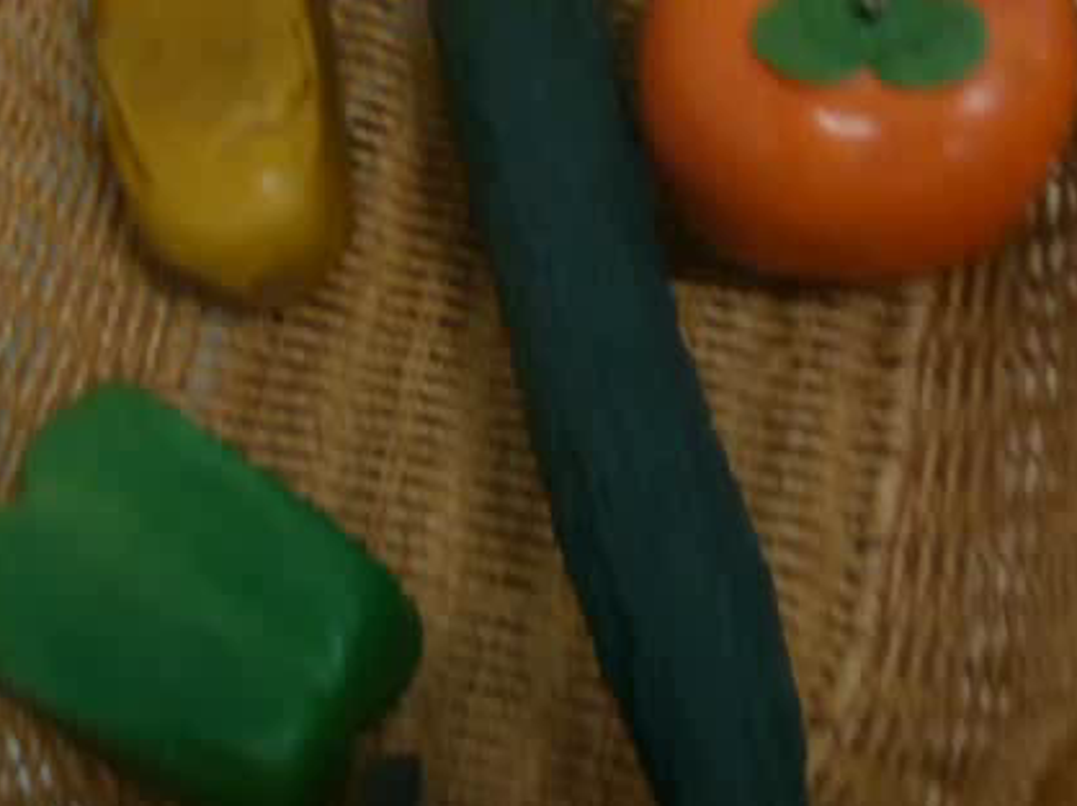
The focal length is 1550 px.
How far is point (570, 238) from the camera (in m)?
0.307
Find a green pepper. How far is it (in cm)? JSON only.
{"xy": [179, 603], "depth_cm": 28.2}
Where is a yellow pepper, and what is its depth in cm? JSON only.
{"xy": [222, 130], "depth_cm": 31.9}
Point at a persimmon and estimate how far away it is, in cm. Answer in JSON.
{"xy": [859, 140], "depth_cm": 29.6}
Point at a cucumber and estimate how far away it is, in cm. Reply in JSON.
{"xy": [640, 462], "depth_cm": 28.3}
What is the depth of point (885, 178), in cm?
29.8
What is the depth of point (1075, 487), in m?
0.298
